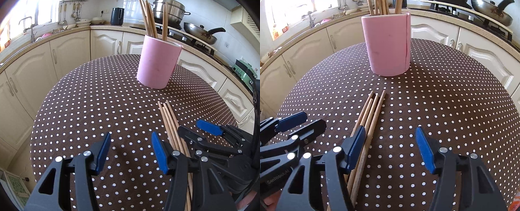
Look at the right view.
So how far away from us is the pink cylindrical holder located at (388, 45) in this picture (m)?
0.149 meters
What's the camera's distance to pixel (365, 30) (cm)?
13.9 centimeters
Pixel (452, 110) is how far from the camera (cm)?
14.3 centimeters
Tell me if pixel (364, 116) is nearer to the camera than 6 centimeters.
No
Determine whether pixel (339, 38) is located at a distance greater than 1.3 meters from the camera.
No
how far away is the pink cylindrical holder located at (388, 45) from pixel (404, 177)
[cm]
17.7 centimeters
